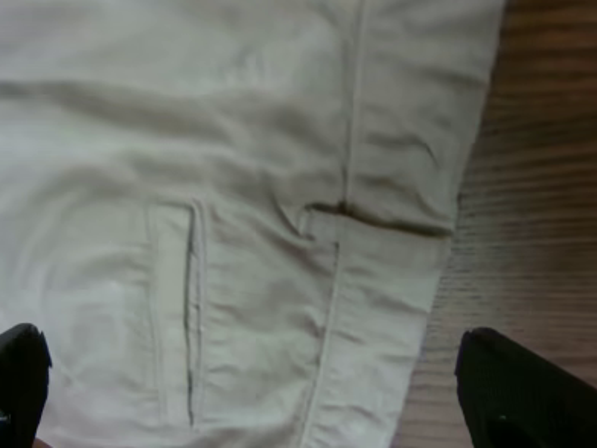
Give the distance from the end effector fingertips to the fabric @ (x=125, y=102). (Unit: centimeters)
From the end effector fingertips to the fabric @ (x=125, y=102) it is 13.3 cm.
